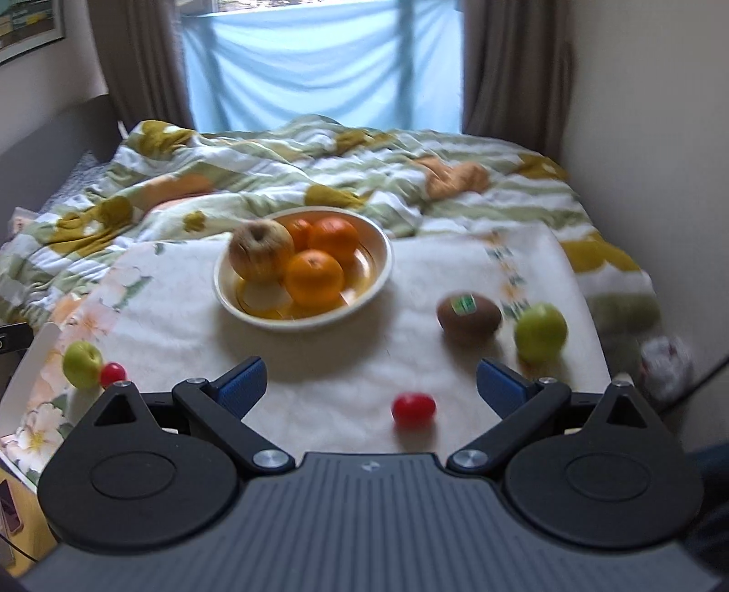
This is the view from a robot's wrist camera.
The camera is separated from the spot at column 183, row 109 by 1.26 m.
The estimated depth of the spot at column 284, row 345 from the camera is 0.31 m.
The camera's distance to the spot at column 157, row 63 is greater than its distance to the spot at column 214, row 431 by 0.99 m.
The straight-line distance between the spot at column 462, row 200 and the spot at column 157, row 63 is 1.41 m.
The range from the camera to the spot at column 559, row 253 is 0.38 m.
